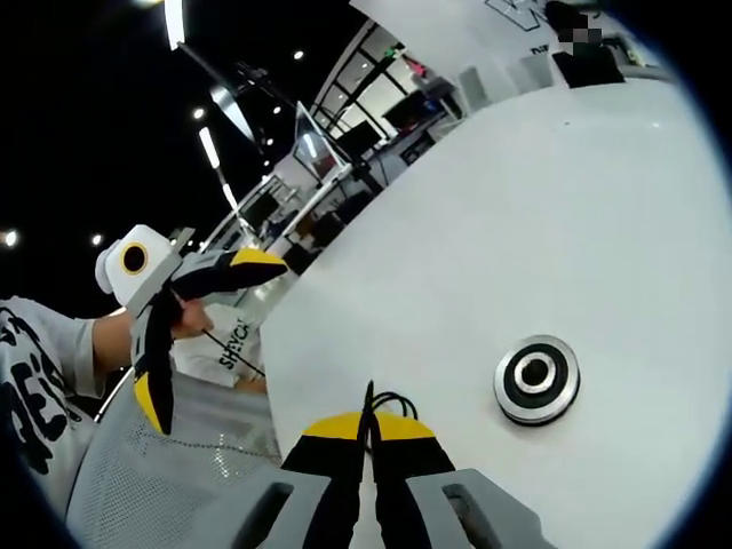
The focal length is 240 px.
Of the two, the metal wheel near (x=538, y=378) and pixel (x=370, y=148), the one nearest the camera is the metal wheel near (x=538, y=378).
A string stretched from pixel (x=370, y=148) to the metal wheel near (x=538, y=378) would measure 266.2 cm.
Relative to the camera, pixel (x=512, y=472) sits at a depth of 7.3 cm.
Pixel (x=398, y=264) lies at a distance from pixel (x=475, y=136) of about 45.1 cm.
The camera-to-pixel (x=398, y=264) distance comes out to 27.6 cm.
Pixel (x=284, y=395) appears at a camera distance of 24.6 cm.
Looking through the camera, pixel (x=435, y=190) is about 36.9 cm away.
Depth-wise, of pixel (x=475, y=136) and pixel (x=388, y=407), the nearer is pixel (x=388, y=407).
